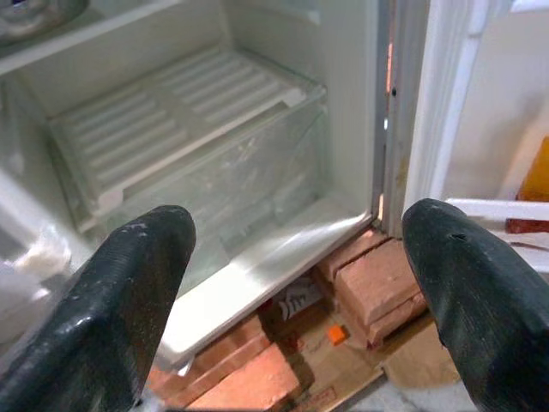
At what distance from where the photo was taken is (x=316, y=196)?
66.5 centimetres

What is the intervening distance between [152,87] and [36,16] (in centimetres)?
23.5

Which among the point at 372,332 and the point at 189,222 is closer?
the point at 189,222

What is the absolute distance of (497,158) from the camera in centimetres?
41.9

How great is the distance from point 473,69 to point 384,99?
13.6 cm

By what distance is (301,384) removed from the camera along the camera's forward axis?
25.90 inches

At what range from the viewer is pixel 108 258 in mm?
66

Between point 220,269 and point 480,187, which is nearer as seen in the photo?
point 480,187

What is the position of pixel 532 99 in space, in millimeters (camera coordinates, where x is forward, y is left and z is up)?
(366, -270, 113)

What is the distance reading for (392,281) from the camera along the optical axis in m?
0.60

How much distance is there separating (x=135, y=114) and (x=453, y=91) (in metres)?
0.41

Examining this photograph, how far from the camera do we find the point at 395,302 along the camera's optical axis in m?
0.60

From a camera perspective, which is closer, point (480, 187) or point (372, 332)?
point (480, 187)

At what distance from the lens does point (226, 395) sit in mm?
627

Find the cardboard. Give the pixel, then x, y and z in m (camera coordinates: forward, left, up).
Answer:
(291,302), at (0.782, -0.029, -0.220)

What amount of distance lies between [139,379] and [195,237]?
0.04 meters

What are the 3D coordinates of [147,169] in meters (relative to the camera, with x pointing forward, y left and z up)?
(0.418, 0.159, 0.043)

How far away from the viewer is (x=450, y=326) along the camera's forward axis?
7.8 centimetres
